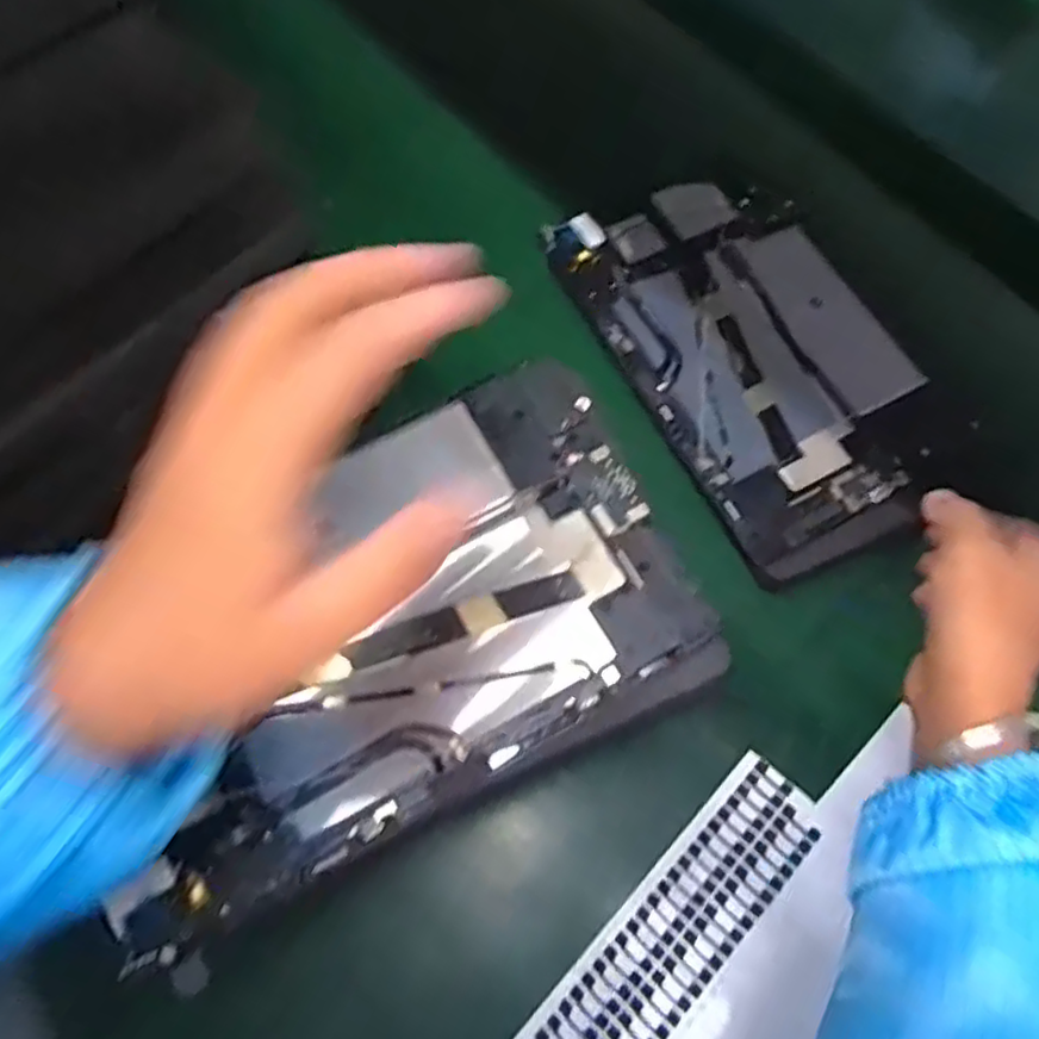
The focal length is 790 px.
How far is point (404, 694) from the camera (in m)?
0.304
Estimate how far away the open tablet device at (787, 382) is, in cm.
44.7
